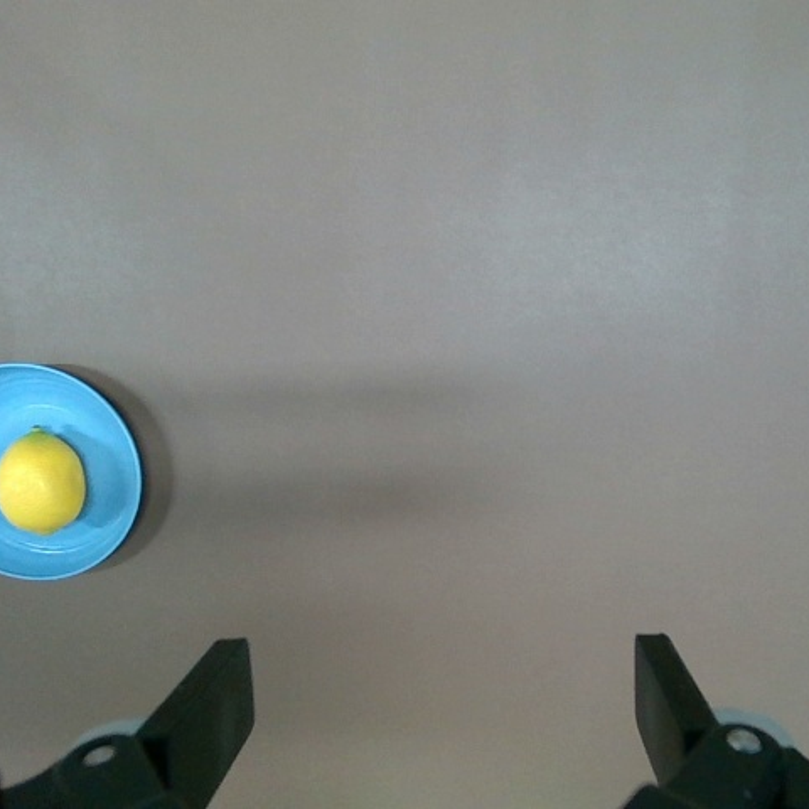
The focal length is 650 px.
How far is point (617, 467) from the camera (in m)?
0.595
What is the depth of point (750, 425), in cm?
58.8
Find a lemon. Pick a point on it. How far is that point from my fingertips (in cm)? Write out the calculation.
Where the fingertips would meet: pixel (444, 644), depth ≈ 16.4 cm
Lemon: pixel (41, 481), depth ≈ 54.0 cm
Ahead = object depth - fingertip depth = 54.0 - 16.4 = 37.6 cm
Right of the fingertips ≈ -36.2 cm
Down from the fingertips ≈ 0.2 cm
Straight-line distance = √(ahead² + right² + down²) = √(37.6² + (-36.2)² + 0.2²) = 52.2 cm
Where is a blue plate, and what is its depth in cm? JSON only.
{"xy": [107, 506], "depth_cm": 58.8}
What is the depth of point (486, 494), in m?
0.599
